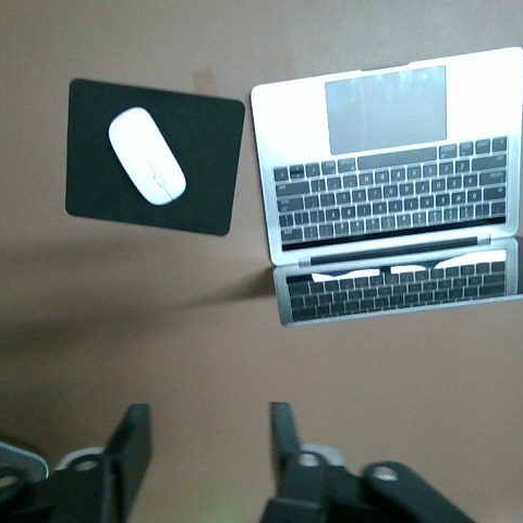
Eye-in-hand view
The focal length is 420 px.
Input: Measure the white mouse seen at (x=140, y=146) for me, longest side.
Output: 112 mm
